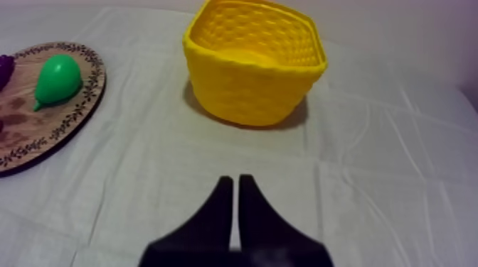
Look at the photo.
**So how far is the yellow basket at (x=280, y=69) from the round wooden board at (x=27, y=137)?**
Around 13.4 inches.

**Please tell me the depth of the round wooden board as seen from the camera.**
Looks like 11.2 inches.

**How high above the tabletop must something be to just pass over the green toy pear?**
Its top is 2.3 inches up.

